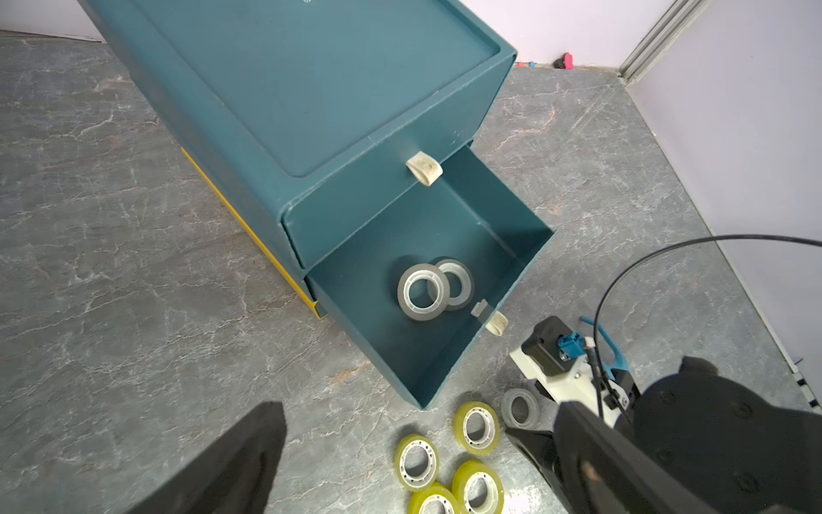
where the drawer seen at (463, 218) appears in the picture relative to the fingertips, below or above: Above.
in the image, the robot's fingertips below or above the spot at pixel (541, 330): Below.
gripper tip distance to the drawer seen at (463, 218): 0.247 m.
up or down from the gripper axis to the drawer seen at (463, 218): Down.
